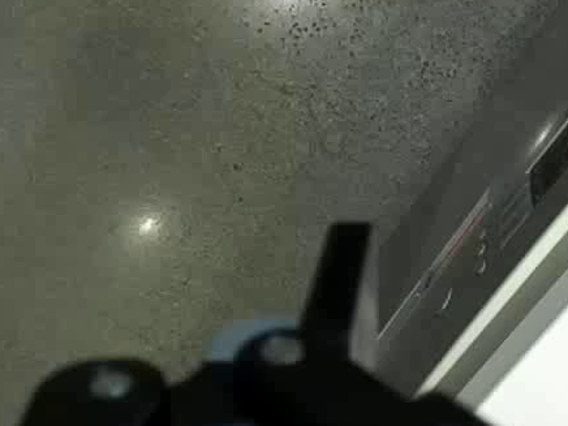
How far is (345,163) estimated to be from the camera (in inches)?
54.86

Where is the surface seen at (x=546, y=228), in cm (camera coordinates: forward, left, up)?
(47.0, -13.2, -0.8)

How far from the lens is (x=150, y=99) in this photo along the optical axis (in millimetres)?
1454

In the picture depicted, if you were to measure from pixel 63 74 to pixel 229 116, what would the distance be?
26.1 centimetres

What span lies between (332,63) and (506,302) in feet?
2.874

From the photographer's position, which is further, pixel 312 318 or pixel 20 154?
pixel 20 154

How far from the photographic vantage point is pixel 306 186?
4.699 feet

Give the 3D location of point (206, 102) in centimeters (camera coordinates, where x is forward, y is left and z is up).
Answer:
(142.5, 10.9, 16.2)

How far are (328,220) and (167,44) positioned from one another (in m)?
0.345

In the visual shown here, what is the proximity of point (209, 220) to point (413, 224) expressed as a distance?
0.406 m

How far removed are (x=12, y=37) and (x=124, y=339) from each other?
0.525 meters

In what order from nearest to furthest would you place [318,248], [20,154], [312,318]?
[312,318]
[318,248]
[20,154]

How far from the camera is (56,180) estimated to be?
1.575 meters

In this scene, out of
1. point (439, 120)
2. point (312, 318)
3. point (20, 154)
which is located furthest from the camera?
point (20, 154)

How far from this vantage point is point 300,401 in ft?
0.354

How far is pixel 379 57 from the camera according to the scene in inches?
51.31

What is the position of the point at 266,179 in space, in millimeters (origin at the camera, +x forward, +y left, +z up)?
(1449, 23, 51)

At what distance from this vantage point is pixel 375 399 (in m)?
0.101

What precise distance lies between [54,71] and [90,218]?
0.243 meters

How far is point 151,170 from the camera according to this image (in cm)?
150.9

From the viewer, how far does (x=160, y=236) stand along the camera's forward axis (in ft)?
5.113

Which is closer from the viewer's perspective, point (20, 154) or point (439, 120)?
point (439, 120)
